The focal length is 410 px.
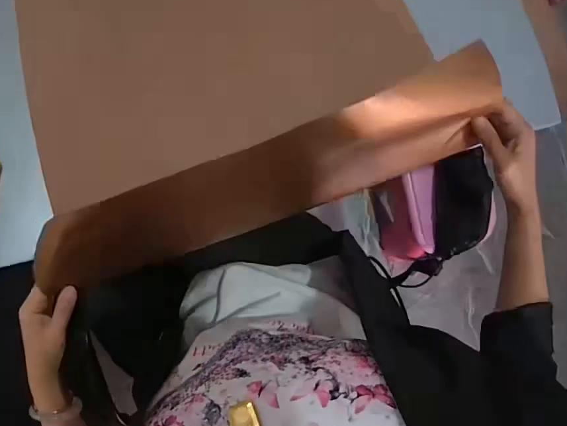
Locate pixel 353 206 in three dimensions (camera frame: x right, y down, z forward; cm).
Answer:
(17.5, -1.6, 100.3)

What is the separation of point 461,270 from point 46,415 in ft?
3.331

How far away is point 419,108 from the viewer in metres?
0.303

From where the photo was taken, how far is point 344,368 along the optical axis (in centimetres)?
25.6

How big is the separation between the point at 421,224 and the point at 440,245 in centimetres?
6.1

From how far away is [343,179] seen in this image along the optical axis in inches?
15.00

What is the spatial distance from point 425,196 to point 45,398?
2.505 ft

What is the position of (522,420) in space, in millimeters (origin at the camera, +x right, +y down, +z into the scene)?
(312, 254, 395)

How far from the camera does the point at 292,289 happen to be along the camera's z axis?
1.486ft

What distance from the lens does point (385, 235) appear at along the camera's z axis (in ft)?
3.296

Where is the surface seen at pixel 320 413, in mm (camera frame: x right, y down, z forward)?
(27, 122, 229)

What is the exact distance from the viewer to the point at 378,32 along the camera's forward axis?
442mm

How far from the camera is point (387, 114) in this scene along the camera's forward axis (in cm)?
30.5

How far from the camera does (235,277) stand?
478mm

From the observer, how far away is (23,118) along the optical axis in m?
0.414
